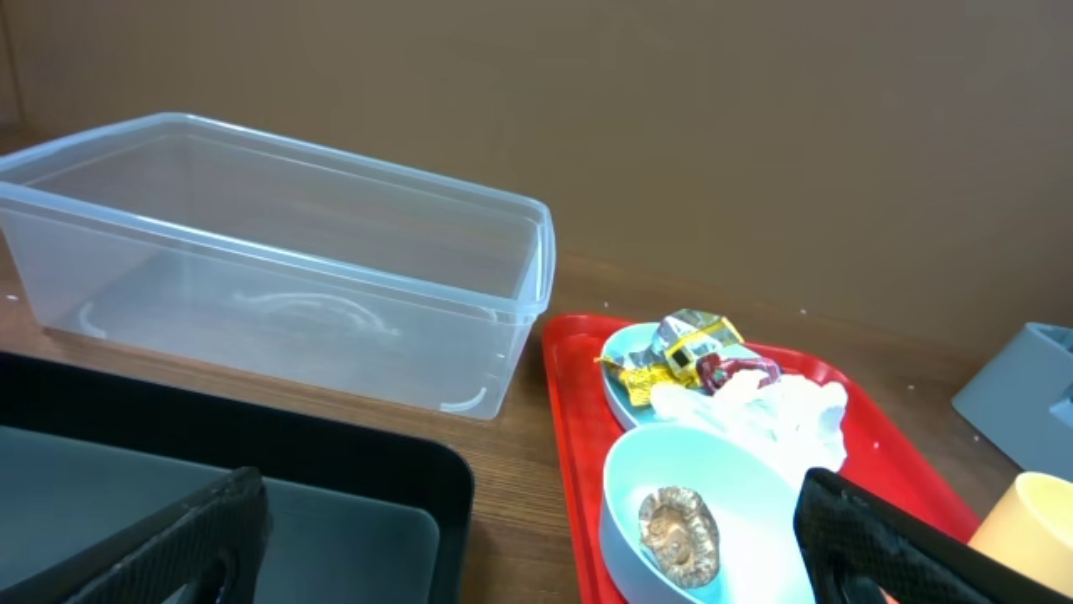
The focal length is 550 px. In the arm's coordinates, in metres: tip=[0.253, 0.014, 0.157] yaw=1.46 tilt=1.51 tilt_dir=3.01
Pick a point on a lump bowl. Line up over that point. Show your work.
Lump bowl: at (704, 502)
Where the gripper would land: below the picture
Offset right in the picture ≈ 0.128 m
Offset up in the picture ≈ 0.134 m
Picture right, in the arm's axes = (cos(yaw), sin(yaw)) = (cos(1.46), sin(1.46)) = (0.111, 0.994)
Picture up, in the arm's axes = (-sin(yaw), cos(yaw)) = (-0.994, 0.111)
Move = offset right × picture right + offset up × picture up = 0.128 × (0.111, 0.994) + 0.134 × (-0.994, 0.111) = (-0.119, 0.142) m
New position = tip + move = (0.253, 0.014) + (-0.119, 0.142) = (0.134, 0.156) m
Length of the move = √((-0.119)² + 0.142²) = 0.185 m
Lined up before moving (within 0.02 m)? 0.185 ≥ 0.02, so no
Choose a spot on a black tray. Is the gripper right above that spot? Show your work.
Black tray: at (344, 541)
Where the gripper would land: below the picture
Offset right in the picture ≈ -0.051 m
Offset up in the picture ≈ 0.103 m
Picture right, in the arm's axes = (cos(yaw), sin(yaw)) = (cos(1.46), sin(1.46)) = (0.111, 0.994)
Picture up, in the arm's axes = (-sin(yaw), cos(yaw)) = (-0.994, 0.111)
Move = offset right × picture right + offset up × picture up = -0.051 × (0.111, 0.994) + 0.103 × (-0.994, 0.111) = (-0.108, -0.039) m
New position = tip + move = (0.253, 0.014) + (-0.108, -0.039) = (0.145, -0.025) m
Length of the move = √((-0.108)² + (-0.039)²) = 0.115 m
Lined up (within 0.02 m)? 0.115 ≥ 0.02, so no
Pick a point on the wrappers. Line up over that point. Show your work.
Wrappers: at (691, 343)
Where the gripper would land: below the picture
Offset right in the picture ≈ 0.154 m
Offset up in the picture ≈ 0.280 m
Picture right, in the arm's axes = (cos(yaw), sin(yaw)) = (cos(1.46), sin(1.46)) = (0.111, 0.994)
Picture up, in the arm's axes = (-sin(yaw), cos(yaw)) = (-0.994, 0.111)
Move = offset right × picture right + offset up × picture up = 0.154 × (0.111, 0.994) + 0.280 × (-0.994, 0.111) = (-0.261, 0.184) m
New position = tip + move = (0.253, 0.014) + (-0.261, 0.184) = (-0.008, 0.198) m
Length of the move = √((-0.261)² + 0.184²) = 0.319 m
Lined up before moving (within 0.02 m)? 0.319 ≥ 0.02, so no
